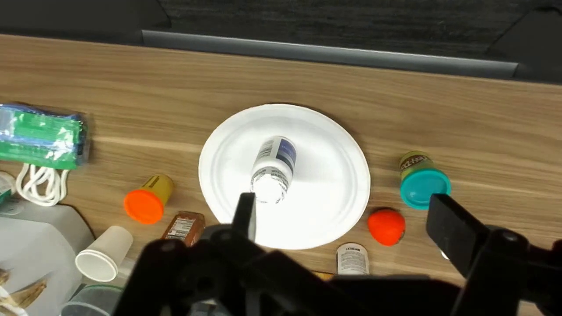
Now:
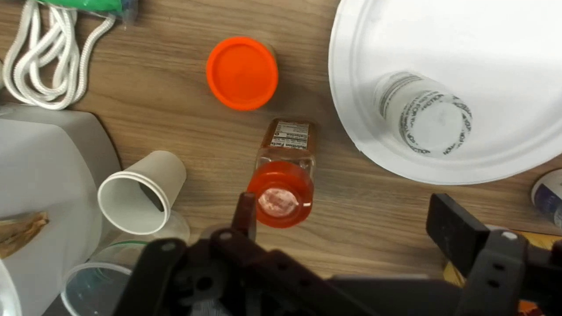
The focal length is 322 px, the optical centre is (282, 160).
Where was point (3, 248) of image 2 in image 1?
[23, 304]
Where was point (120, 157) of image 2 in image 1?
[91, 228]
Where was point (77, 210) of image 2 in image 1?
[64, 271]
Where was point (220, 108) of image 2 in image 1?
hidden
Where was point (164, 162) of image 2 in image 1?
[116, 236]
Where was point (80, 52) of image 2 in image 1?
[60, 177]
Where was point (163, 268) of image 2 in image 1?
on the gripper
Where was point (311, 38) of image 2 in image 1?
[190, 174]
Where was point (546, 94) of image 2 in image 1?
[327, 206]
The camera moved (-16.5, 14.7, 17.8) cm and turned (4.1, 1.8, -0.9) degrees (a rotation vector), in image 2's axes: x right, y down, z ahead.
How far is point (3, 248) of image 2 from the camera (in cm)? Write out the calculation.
In image 1: (23, 304)
Lens distortion: small
With the camera's turn undone = (23, 304) rotated by (-4.1, -1.8, 0.9) degrees = (-7, 333)
Shift in y = 333 - 248 = 85 px
Pixels from centre = 333 - 160 = 173 px
Depth = (focal length * move down - pixels from centre * move ahead) / shift = (322 * 14.7 - 173 * 17.8) / 85 = (4733.4 - 3079.4) / 85 = 1654 / 85 = 19.5 cm
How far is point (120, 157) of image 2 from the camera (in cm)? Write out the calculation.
In image 1: (91, 228)
Lens distortion: small
With the camera's turn undone = (91, 228) rotated by (-4.1, -1.8, 0.9) degrees = (72, 251)
Shift in y = 251 - 157 = 94 px
Pixels from centre = 251 - 160 = 91 px
Depth = (focal length * move down - pixels from centre * move ahead) / shift = (322 * 14.7 - 91 * 17.8) / 94 = (4733.4 - 1619.8) / 94 = 3113.6 / 94 = 33.1 cm
